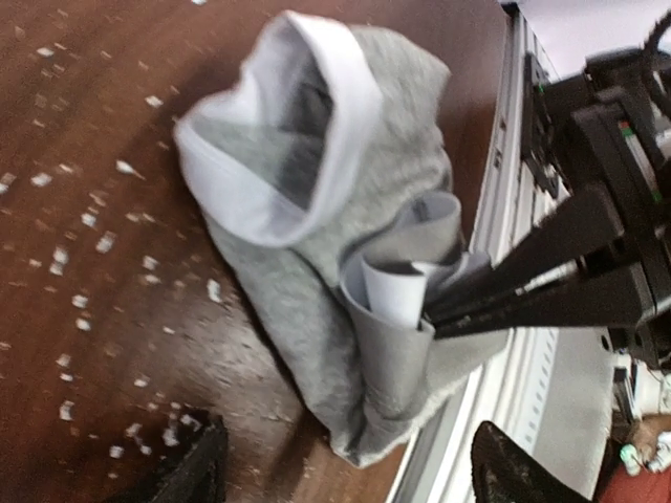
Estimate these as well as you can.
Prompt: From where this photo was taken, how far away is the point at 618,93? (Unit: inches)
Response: roughly 3.4 inches

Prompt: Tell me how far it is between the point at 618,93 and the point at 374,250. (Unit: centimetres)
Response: roughly 10.2 centimetres

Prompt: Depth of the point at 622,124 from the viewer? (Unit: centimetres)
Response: roughly 8.4 centimetres

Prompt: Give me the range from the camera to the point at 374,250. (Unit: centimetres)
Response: roughly 11.4 centimetres

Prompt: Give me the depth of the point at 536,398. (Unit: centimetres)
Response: roughly 23.5 centimetres

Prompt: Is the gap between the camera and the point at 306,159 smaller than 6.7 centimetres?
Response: no

